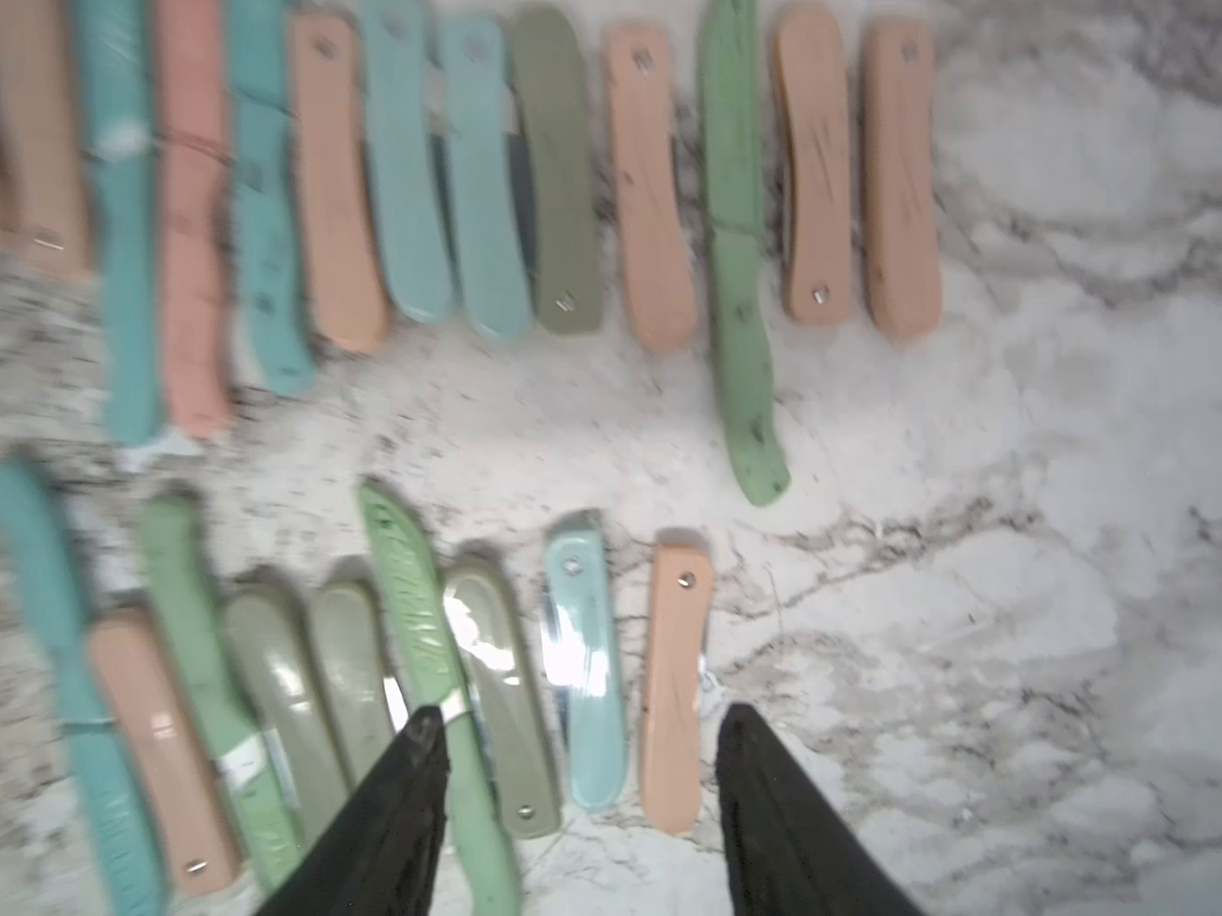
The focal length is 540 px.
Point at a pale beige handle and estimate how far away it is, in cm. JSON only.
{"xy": [680, 565], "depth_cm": 19.6}
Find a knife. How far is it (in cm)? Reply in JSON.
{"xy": [728, 39], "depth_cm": 18.2}
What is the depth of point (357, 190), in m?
0.172
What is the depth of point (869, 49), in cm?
18.8
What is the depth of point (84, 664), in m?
0.182
